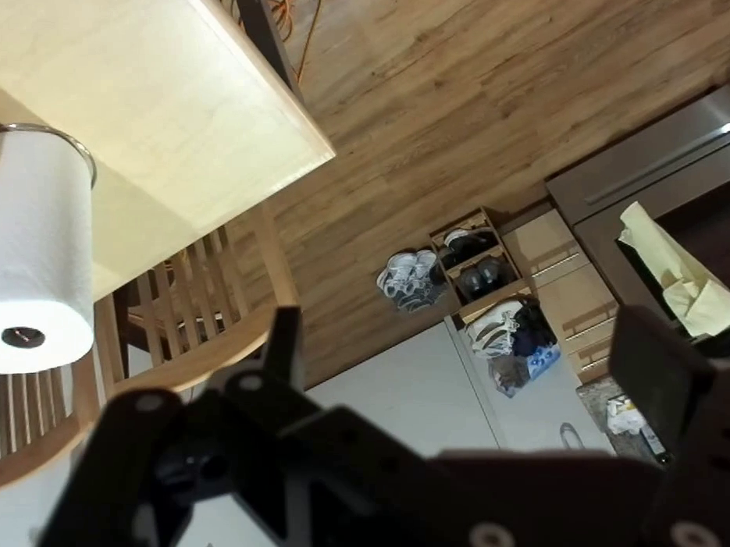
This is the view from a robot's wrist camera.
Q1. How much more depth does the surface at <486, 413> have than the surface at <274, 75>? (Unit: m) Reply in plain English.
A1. Roughly 1.84 m farther from the camera.

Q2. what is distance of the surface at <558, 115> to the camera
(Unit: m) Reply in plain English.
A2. 2.11 m.

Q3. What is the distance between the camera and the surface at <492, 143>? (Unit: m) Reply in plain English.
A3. Looks like 2.12 m.

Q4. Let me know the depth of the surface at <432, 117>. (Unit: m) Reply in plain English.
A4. 1.95 m from the camera.

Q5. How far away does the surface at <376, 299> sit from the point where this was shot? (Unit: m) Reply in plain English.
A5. Roughly 2.67 m.

